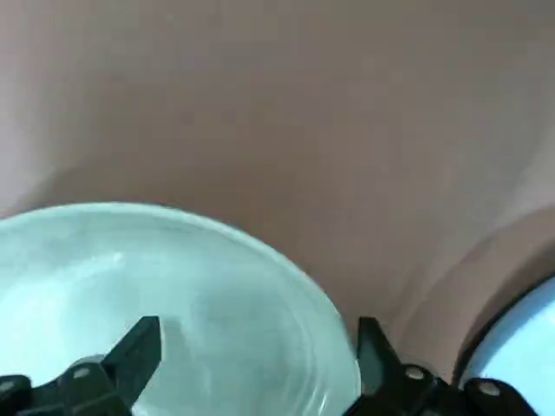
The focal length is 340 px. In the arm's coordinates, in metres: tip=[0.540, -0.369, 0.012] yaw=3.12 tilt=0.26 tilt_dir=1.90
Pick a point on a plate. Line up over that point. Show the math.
Plate: pixel (255, 340)
Spot straight below the gripper: (261, 321)
Offset right in the picture ≈ -0.004 m
Offset up in the picture ≈ -0.010 m
Picture right, in the arm's axes = (cos(yaw), sin(yaw)) = (cos(3.12), sin(3.12)) = (-1.000, 0.022)
Picture up, in the arm's axes = (-sin(yaw), cos(yaw)) = (-0.022, -1.000)
Move = offset right × picture right + offset up × picture up = -0.004 × (-1.000, 0.022) + (-0.010) × (-0.022, -1.000) = (0.004, 0.010) m
Target = tip + move = (0.540, -0.369) + (0.004, 0.010) = (0.544, -0.359) m
Distance to move = √(0.004² + 0.010²) = 0.011 m
Already lined up (within 0.02 m)? 0.011 < 0.02, so yes
